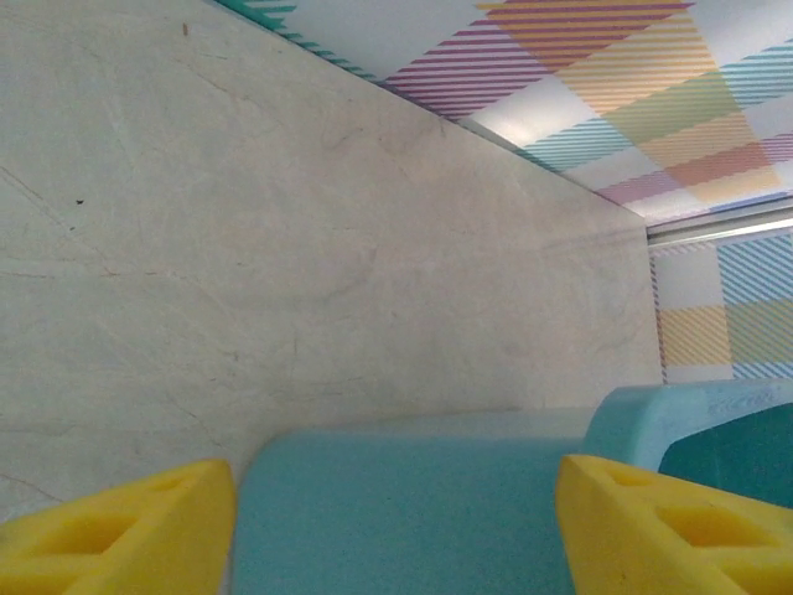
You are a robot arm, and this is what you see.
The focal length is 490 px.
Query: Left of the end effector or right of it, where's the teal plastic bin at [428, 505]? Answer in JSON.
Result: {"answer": "right"}
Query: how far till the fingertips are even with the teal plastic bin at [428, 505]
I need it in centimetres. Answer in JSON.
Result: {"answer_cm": 4.1}
